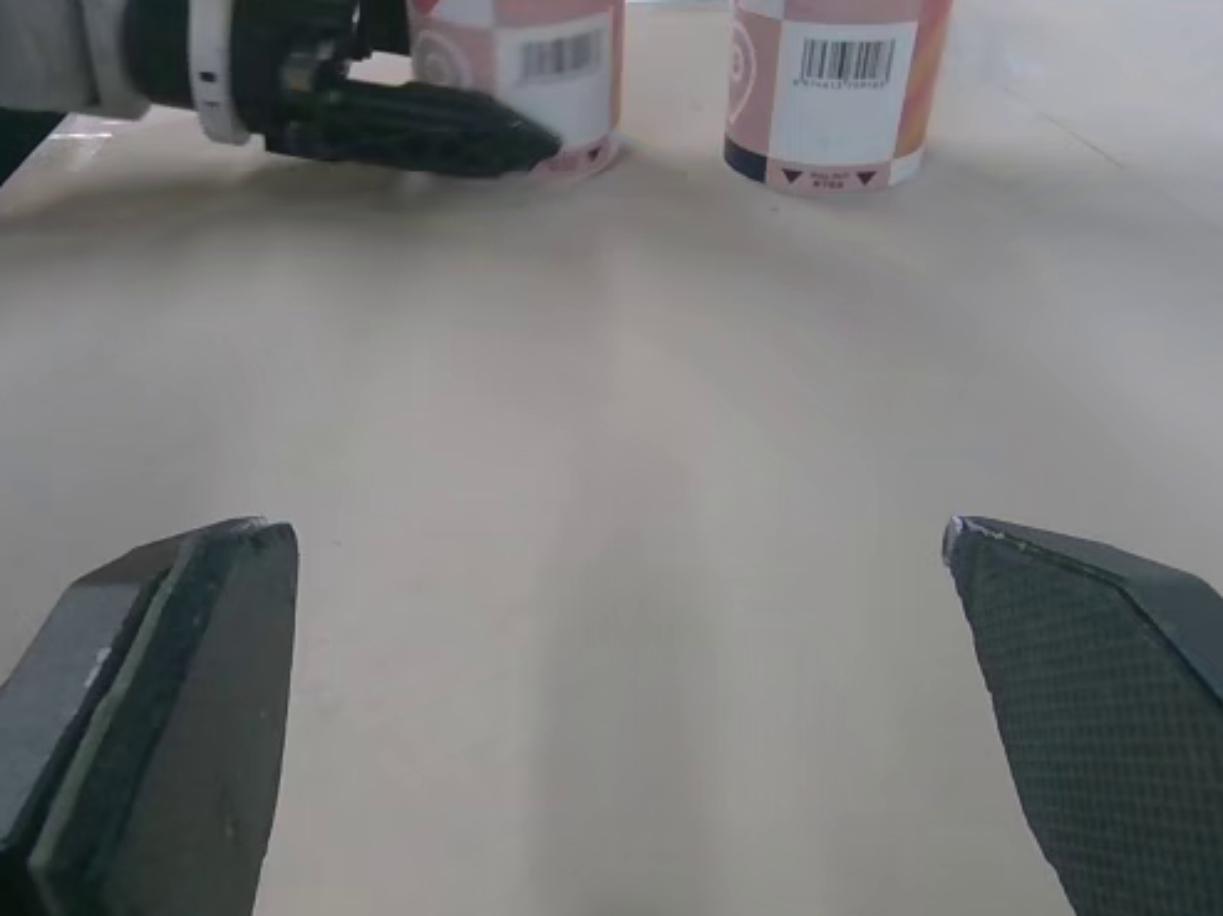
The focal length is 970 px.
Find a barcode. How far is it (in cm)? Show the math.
Location: (852, 63)
Edge pixels: (802, 62), (891, 62)
Apparent span = 891 − 802 = 89 px
True span ≈ 2.6 cm
Depth = focal length × true span / apparent span = 970 × 2.6 / 89 = 28.3 cm
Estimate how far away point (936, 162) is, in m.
0.327
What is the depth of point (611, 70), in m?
0.326
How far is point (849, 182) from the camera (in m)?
0.307
